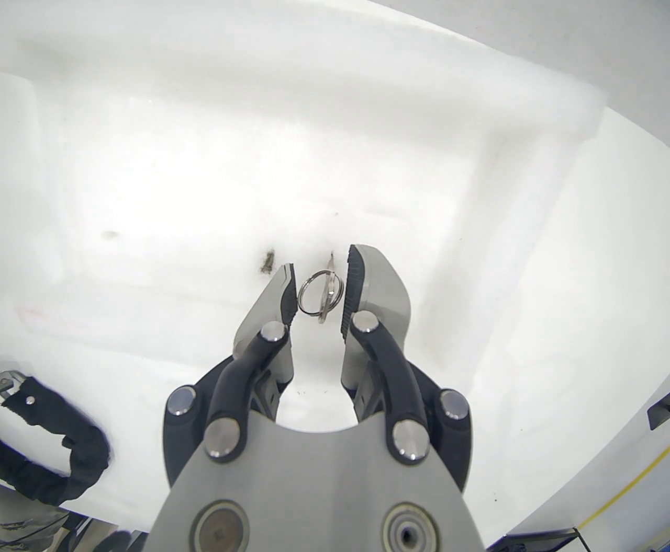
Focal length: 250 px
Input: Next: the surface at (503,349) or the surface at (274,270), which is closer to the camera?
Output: the surface at (274,270)
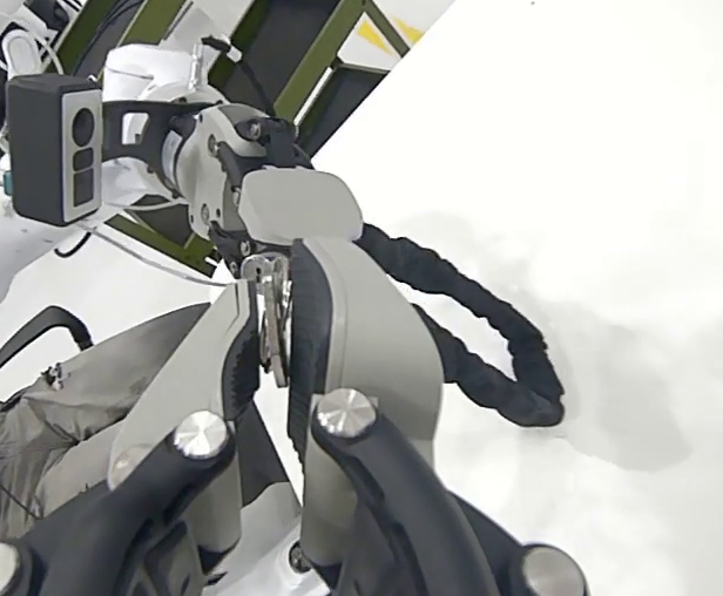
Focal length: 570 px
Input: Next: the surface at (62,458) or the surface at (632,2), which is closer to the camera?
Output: the surface at (632,2)
